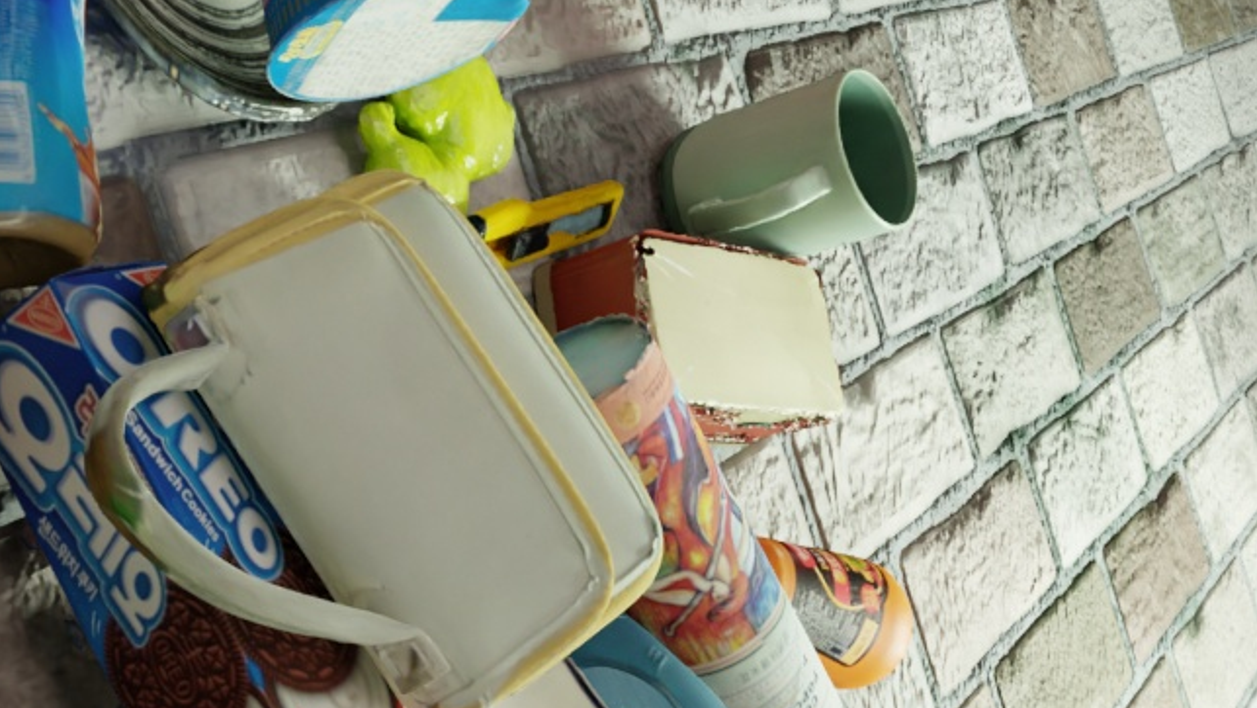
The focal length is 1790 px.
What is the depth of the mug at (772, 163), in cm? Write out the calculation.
Edges: (665, 218), (910, 137)
Actual size ≈ 12.8 cm
Size in pixels = √((910 − 665)² + (218 − 137)²) = 258 px
Depth = focal length × actual size ÷ size in pixels = 1790 × 12.8 ÷ 258 = 88.8 cm
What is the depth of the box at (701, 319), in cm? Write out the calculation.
Edges: (541, 319), (830, 319)
Actual size ≈ 13.5 cm
Size in pixels = 830 − 541 = 289 px
Depth = focal length × actual size ÷ size in pixels = 1790 × 13.5 ÷ 289 = 83.6 cm
